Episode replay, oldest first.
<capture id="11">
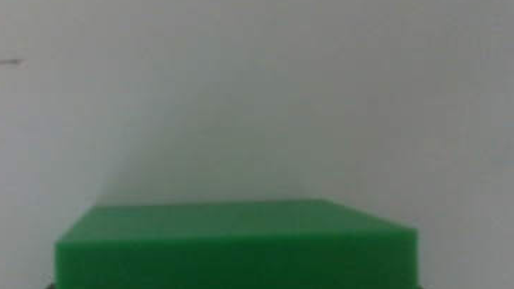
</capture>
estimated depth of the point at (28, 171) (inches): 5.2
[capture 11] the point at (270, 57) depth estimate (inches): 5.5
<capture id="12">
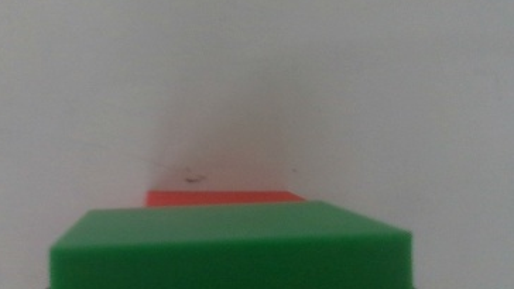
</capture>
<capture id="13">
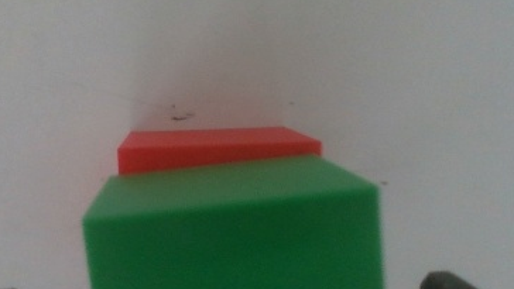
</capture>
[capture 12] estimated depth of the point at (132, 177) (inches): 8.1
